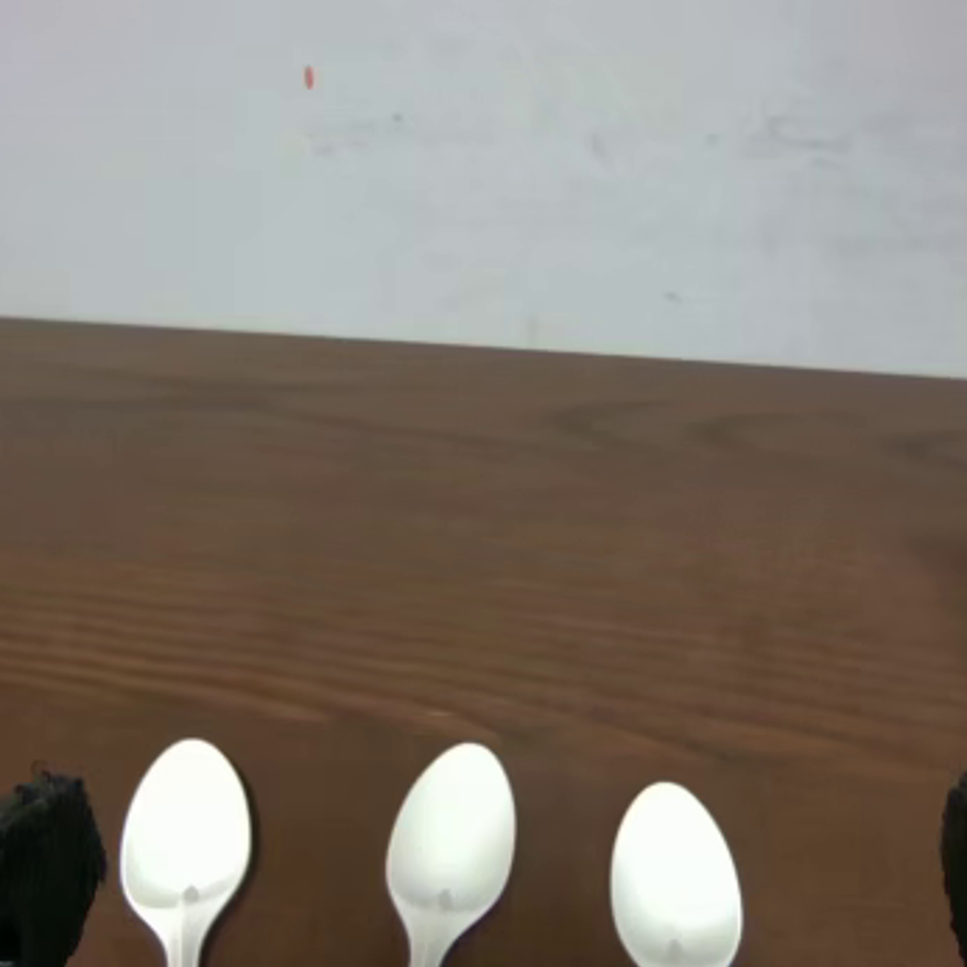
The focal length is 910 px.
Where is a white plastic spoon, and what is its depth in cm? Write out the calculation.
Pixel: (674, 881)
Edge pixels: (613, 894), (739, 894)
Apparent size = 739 − 613 = 126 px
Actual size ≈ 3.7 cm
Distance = focal length × actual size ÷ apparent size = 910 × 3.7 ÷ 126 = 26.7 cm
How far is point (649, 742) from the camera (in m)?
0.32
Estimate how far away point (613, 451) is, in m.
0.50
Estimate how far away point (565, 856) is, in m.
0.28
